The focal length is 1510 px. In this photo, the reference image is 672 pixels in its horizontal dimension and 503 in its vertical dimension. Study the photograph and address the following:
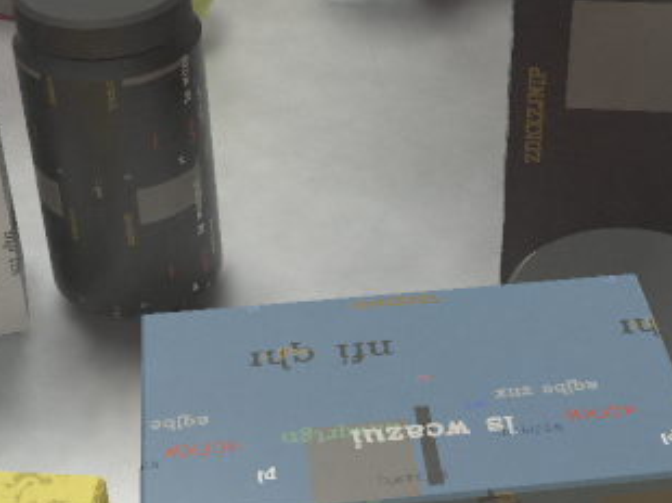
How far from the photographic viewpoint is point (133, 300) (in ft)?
1.789

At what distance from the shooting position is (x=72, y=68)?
49.1 centimetres

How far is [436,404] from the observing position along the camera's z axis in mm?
274

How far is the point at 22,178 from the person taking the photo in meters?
0.632

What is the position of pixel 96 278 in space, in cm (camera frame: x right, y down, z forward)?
(-8.5, 1.0, 54.1)

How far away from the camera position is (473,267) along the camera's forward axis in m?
0.577

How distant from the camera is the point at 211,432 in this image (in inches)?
10.64

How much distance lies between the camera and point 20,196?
0.622 m

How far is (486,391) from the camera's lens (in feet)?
0.907

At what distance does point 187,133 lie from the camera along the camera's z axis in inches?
20.39

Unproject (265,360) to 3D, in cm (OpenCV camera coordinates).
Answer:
(-1.3, 2.1, 28.5)
